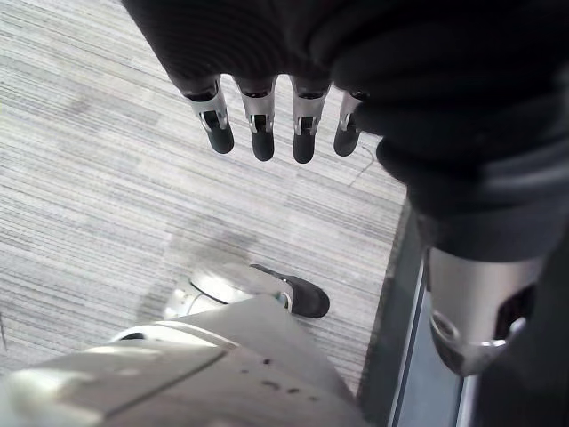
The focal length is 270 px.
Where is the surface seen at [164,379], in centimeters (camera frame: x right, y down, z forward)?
(-4.9, 5.9, 10.3)

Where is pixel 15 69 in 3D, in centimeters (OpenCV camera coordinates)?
(-55.1, -30.2, 52.3)

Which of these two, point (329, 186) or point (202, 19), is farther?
point (329, 186)

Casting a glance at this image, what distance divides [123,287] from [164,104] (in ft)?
1.225

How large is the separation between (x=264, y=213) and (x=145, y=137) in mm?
284

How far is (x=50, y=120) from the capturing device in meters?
0.521

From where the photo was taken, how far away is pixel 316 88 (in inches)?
4.77

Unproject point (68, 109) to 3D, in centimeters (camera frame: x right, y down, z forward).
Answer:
(-44.1, -22.1, 53.0)

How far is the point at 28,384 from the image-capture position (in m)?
0.090

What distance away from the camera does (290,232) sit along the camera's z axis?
1.831ft

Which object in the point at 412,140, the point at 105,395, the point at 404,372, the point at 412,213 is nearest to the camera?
the point at 412,140

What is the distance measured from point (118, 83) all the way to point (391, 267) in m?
0.682

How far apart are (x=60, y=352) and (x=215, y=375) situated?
0.535 meters

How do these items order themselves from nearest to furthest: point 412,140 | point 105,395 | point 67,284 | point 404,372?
point 412,140
point 105,395
point 404,372
point 67,284

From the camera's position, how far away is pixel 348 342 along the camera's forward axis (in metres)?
0.534

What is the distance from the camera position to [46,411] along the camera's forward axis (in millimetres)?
79

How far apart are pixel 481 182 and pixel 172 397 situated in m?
0.112

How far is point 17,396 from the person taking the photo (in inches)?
3.38

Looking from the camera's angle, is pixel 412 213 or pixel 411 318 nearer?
pixel 411 318

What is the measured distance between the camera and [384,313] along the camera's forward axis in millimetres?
546

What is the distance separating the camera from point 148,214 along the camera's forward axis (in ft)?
1.709

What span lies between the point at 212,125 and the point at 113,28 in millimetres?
648

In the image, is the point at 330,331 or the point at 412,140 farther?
the point at 330,331
